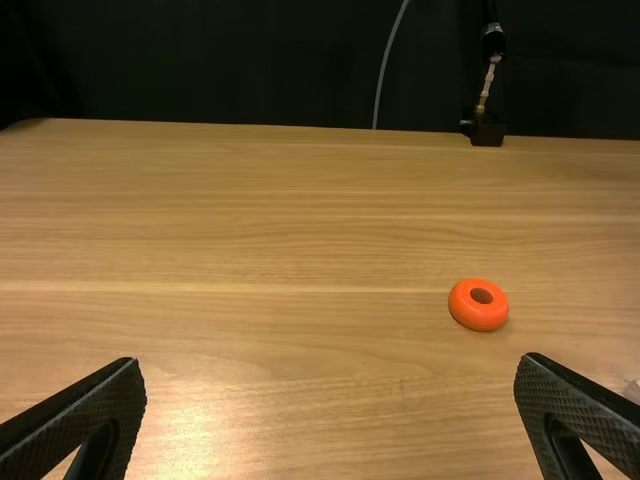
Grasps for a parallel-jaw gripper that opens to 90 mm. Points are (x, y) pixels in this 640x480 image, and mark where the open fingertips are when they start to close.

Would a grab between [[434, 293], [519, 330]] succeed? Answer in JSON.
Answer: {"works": true}

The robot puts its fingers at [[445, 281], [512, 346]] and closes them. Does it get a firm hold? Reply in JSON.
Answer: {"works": true}

